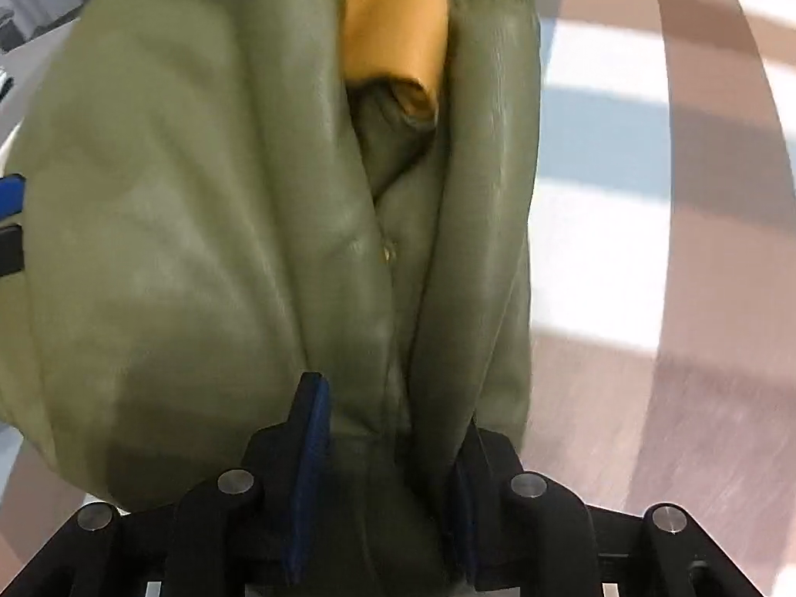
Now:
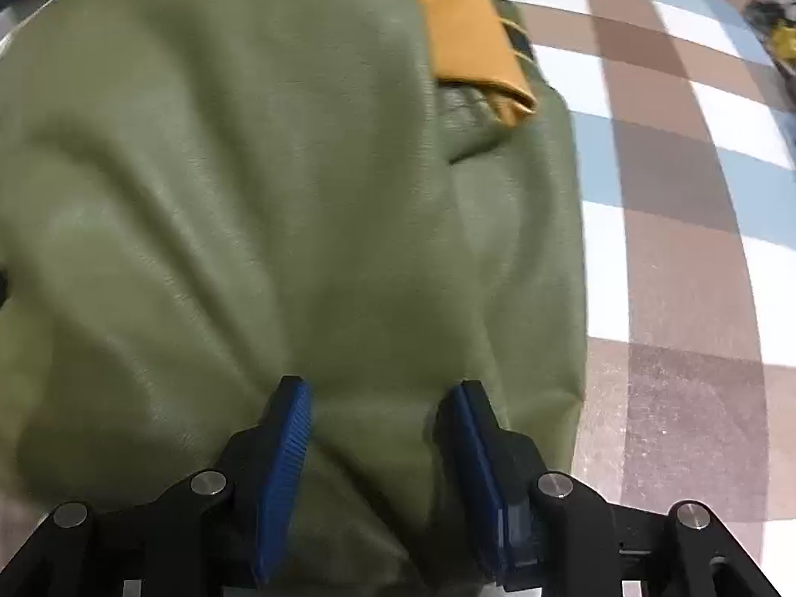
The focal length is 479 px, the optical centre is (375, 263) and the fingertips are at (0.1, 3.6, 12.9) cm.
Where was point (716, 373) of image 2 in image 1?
[754, 391]
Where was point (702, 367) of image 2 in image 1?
[739, 383]
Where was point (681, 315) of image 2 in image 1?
[723, 326]
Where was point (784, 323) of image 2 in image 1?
out of view
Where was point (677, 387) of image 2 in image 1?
[707, 404]
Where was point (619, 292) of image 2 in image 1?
[653, 297]
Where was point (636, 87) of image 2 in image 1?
[700, 69]
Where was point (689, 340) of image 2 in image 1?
[728, 353]
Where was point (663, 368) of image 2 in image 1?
[693, 382]
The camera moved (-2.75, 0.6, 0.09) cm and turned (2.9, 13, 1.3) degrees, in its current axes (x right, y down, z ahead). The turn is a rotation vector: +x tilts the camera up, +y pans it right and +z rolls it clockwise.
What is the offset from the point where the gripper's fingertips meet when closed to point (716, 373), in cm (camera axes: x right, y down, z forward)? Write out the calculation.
In image 1: (754, 391)
Lens distortion: too large to triangulate
Depth ≈ 14.1 cm
Right of the camera ≈ 12.6 cm
Down from the camera ≈ 4.1 cm
From the fingertips = (right, down, depth) - fingertips = (12.6, 4.1, 14.1) - (0.1, 3.6, 12.9) = (12.5, 0.5, 1.2) cm
Between the fingers? no
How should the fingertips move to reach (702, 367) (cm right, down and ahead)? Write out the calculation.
In image 1: (739, 383)
Lens distortion: too large to triangulate
Depth ≈ 14.4 cm
Right of the camera ≈ 12.1 cm
Down from the camera ≈ 3.8 cm
From the fingertips = (right, down, depth) - fingertips = (12.1, 3.8, 14.4) - (0.1, 3.6, 12.9) = (12.0, 0.2, 1.5) cm
Between the fingers? no
